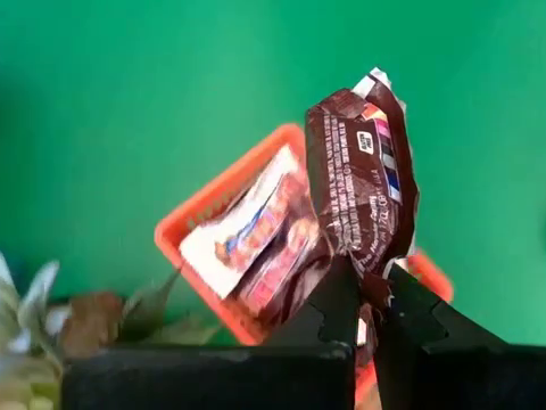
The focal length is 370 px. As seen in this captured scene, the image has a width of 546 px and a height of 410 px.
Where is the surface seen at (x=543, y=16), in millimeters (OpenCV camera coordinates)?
(273, -191, 344)

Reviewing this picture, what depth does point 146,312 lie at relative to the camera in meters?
0.196

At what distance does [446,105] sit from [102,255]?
1.012 feet

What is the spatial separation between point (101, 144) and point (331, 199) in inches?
10.18

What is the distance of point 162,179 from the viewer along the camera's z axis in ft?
0.978

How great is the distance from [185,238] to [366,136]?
0.150 metres

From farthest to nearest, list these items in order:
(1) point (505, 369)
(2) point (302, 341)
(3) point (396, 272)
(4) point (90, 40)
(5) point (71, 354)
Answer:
(4) point (90, 40), (5) point (71, 354), (3) point (396, 272), (2) point (302, 341), (1) point (505, 369)

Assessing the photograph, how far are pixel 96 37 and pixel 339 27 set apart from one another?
0.214 metres

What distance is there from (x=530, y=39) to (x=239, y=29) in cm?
28.3

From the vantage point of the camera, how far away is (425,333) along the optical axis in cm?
5.9

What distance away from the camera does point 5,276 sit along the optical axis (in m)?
0.197

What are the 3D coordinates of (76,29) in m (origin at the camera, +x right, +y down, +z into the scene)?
(-0.168, -0.151, 0.335)

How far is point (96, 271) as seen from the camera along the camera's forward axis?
0.915ft

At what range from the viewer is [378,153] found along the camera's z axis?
0.105 meters

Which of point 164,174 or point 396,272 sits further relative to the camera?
point 164,174

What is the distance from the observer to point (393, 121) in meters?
0.111

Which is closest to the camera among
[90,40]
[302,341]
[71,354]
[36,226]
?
[302,341]

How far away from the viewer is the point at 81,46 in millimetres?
331

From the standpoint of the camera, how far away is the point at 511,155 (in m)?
0.303

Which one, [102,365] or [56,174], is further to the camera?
[56,174]

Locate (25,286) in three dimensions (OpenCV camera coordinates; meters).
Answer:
(-0.173, 0.057, 0.275)

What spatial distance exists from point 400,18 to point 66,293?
0.366 metres

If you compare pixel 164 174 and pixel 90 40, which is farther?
pixel 90 40
